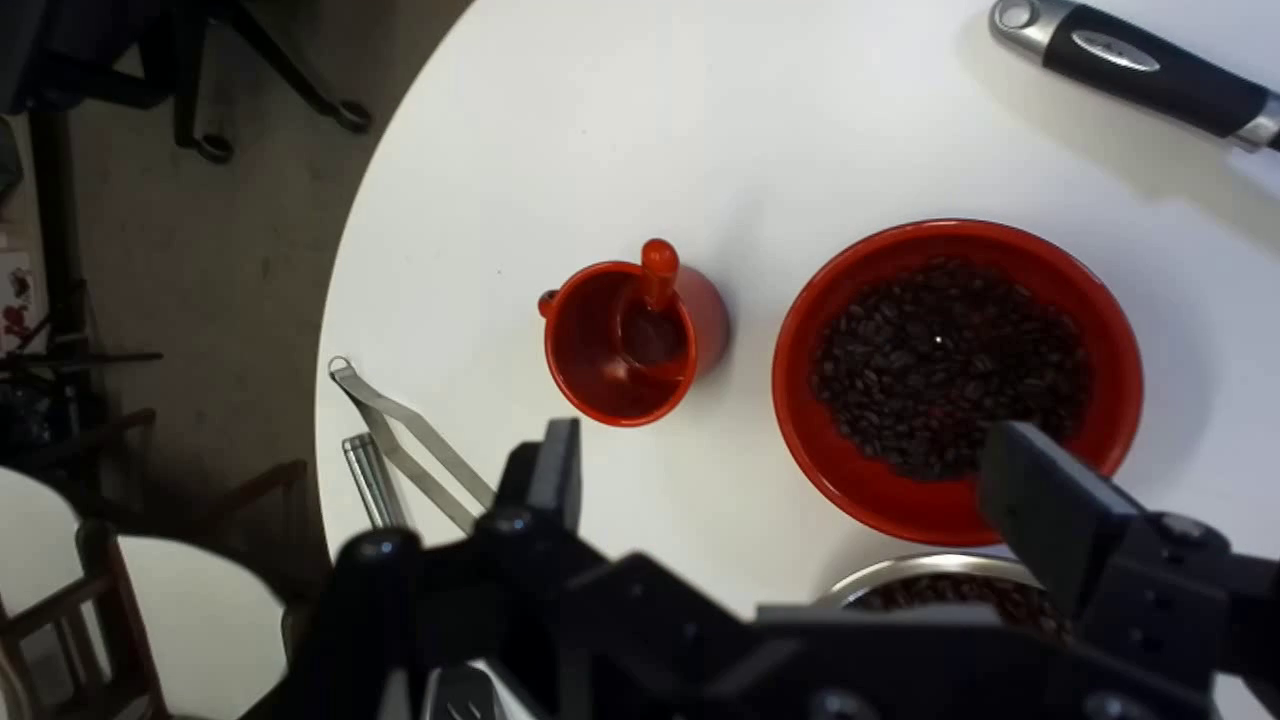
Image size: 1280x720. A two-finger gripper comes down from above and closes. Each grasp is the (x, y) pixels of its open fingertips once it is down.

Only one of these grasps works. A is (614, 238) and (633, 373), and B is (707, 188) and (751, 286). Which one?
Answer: A

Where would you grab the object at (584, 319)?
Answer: [[602, 250], [728, 350]]

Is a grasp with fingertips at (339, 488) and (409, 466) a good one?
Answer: No

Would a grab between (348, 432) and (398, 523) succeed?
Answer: Yes

